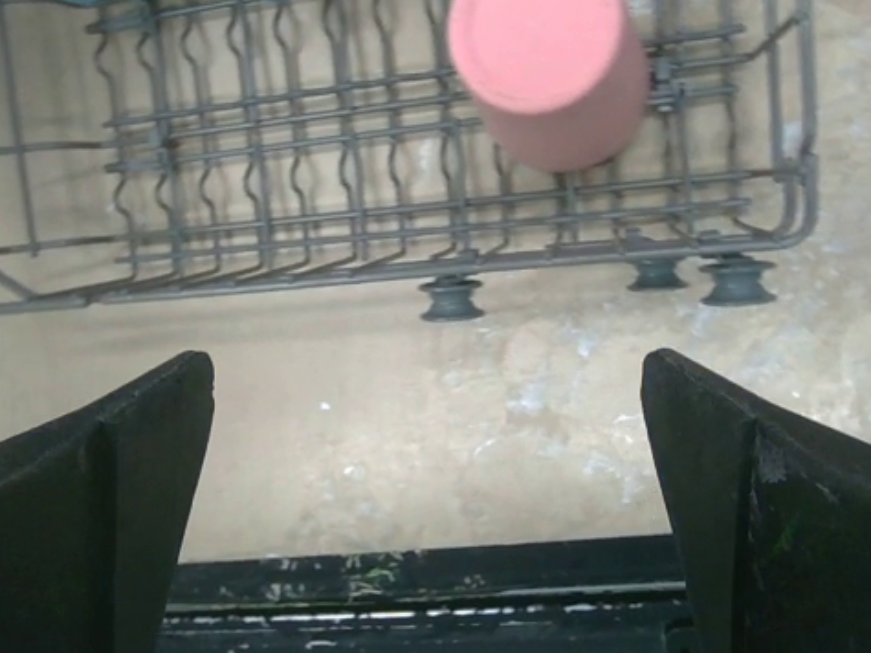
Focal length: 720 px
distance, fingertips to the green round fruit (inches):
Not visible.
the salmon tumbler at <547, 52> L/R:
right
